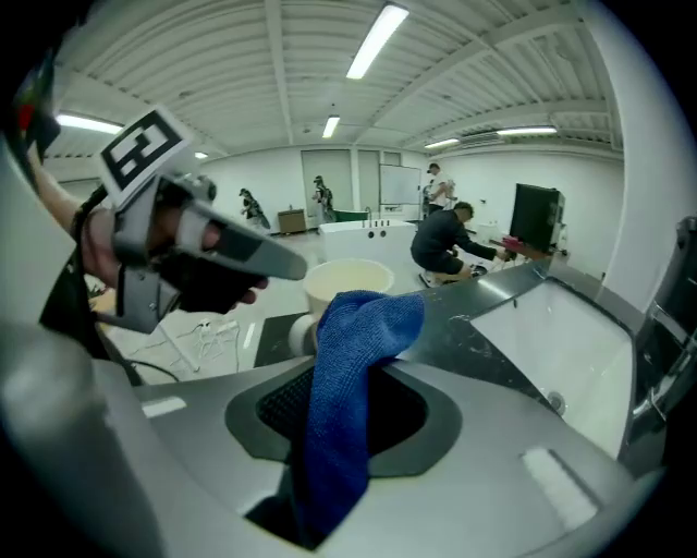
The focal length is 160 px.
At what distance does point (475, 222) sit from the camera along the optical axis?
14.122ft

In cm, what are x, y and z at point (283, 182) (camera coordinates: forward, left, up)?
(445.7, 194.7, 285.6)

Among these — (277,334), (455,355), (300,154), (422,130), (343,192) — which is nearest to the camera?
(455,355)

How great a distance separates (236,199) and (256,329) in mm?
4719

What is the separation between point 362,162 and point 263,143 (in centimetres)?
309.9

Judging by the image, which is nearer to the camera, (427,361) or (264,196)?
(427,361)

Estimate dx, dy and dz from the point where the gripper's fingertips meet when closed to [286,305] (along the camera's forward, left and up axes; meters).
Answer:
(1.701, 0.686, -0.289)

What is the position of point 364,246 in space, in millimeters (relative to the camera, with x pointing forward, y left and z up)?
(2522, -262, 452)

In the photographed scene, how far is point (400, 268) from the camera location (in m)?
2.435

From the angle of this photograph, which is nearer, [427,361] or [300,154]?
[427,361]

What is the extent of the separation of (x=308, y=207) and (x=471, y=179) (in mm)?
5246

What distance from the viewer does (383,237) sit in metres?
2.504

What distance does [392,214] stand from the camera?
5.531 metres

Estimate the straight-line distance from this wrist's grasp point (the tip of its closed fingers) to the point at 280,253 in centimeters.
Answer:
8.3

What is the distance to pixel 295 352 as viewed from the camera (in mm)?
179

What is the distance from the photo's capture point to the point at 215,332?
1.357 meters

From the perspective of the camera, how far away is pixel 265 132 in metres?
2.993

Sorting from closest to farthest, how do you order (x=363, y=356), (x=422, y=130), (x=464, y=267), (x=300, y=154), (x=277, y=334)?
(x=363, y=356), (x=277, y=334), (x=464, y=267), (x=422, y=130), (x=300, y=154)

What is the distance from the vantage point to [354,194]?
517.6cm

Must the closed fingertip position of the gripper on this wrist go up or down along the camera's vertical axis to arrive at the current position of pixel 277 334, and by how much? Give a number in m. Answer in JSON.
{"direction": "down", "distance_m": 0.027}

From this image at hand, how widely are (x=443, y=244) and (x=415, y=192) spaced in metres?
2.851

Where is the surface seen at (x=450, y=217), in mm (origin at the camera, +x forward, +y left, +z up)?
(1511, -1080, 614)

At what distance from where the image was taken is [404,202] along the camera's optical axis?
3.727 metres

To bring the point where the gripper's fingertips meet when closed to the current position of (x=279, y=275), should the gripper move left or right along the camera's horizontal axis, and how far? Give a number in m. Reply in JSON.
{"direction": "left", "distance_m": 0.045}

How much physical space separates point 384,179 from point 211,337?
408.5 centimetres

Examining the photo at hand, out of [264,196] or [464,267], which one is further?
[264,196]

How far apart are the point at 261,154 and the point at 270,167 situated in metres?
0.494
